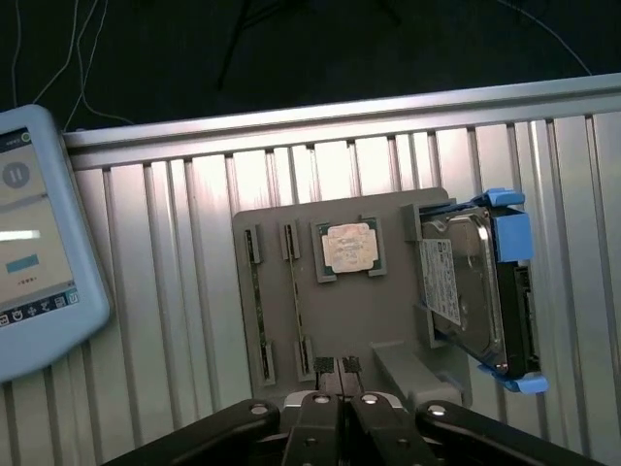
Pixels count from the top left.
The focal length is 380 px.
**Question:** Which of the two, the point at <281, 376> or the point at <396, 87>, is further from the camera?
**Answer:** The point at <396, 87>

